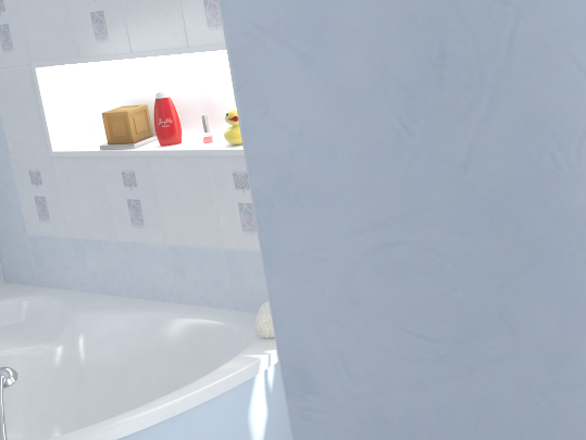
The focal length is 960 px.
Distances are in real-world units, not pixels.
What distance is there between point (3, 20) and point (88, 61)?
451 mm

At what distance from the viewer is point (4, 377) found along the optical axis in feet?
8.75

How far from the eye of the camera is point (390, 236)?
1.33ft

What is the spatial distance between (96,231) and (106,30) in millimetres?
771

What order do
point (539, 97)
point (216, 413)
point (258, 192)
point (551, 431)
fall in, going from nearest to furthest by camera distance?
point (539, 97) → point (551, 431) → point (258, 192) → point (216, 413)

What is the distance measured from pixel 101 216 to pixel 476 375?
320 cm

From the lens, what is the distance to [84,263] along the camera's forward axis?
3645mm

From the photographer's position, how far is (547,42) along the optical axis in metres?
0.34

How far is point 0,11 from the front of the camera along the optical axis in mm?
3483

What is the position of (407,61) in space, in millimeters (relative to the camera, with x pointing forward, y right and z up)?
(374, 44, 62)

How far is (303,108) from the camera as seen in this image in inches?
16.1

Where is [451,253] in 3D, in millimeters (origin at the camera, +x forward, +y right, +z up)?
(391, 63, -13)

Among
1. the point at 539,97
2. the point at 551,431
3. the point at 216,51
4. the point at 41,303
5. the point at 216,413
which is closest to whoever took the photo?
the point at 539,97

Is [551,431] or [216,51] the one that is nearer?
[551,431]

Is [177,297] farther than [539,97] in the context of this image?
Yes

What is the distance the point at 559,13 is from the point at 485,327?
0.13 metres

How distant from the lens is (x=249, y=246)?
3.14 m

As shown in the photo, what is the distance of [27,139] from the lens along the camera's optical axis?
3616 millimetres

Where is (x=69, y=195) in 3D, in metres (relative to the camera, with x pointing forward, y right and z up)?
(3.58, -0.84, 0.09)

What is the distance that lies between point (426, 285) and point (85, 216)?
3.26m

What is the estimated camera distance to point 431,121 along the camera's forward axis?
0.38 meters

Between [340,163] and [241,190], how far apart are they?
2685mm

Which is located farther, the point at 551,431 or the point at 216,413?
the point at 216,413
